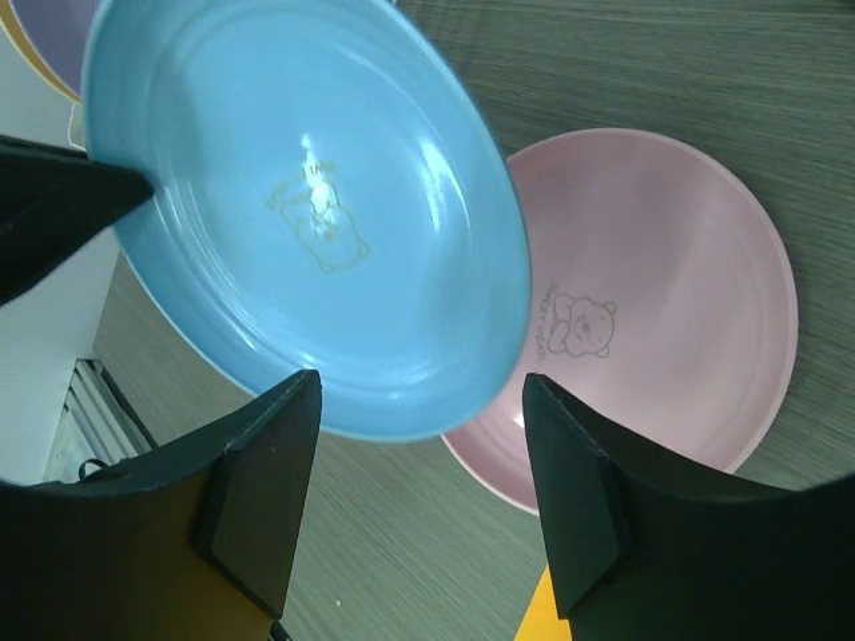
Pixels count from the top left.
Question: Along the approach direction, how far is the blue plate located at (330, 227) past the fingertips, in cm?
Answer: 8.2 cm forward.

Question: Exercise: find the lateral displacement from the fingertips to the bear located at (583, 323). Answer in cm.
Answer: About 8.5 cm to the right, I think.

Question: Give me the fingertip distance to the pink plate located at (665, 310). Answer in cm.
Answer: approx 15.9 cm

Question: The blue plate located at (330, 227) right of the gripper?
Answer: No.

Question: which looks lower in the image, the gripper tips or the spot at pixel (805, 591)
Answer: In the image, the spot at pixel (805, 591) appears lower than the gripper tips.

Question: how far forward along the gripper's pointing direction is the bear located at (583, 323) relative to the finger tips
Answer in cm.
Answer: About 9.6 cm.

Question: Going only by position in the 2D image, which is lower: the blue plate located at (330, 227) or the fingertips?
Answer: In the 2D image, the fingertips appear lower than the blue plate located at (330, 227).

